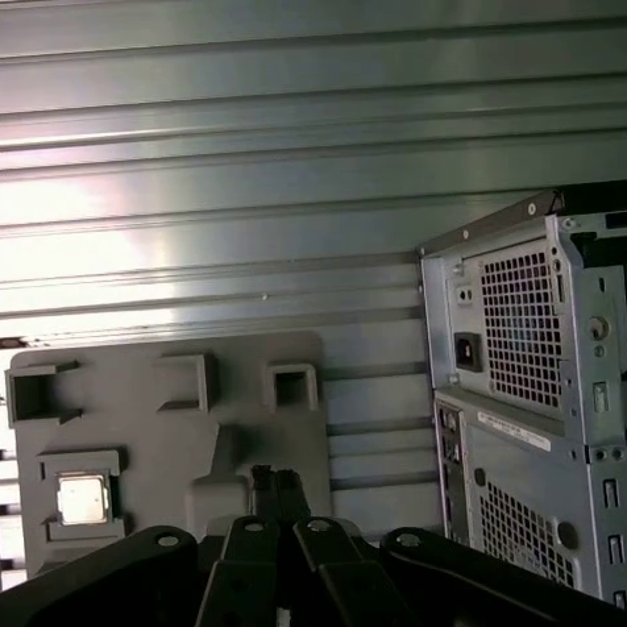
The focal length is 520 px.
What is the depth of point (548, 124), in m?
0.370
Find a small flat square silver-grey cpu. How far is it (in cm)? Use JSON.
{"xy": [81, 498], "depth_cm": 35.3}
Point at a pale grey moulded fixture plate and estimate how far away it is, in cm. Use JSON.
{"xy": [165, 436], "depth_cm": 36.6}
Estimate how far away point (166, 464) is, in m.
0.366
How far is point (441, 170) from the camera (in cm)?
37.1
